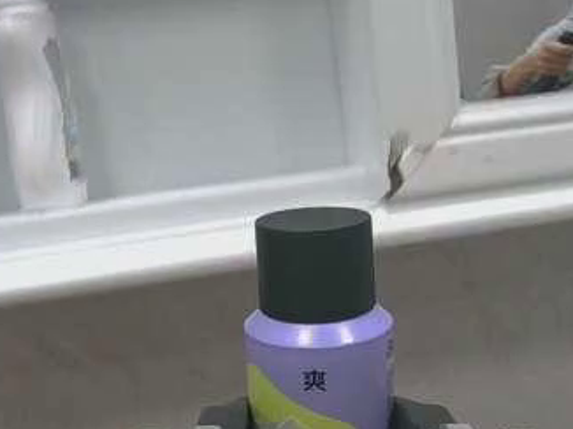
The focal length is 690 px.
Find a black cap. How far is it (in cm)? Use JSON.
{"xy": [313, 252], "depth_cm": 19.3}
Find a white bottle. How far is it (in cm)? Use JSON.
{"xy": [16, 16], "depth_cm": 38.3}
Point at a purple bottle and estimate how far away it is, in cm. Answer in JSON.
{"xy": [317, 336], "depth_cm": 19.3}
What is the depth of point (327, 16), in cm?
48.1
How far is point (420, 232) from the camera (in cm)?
39.8
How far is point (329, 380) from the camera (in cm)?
19.3
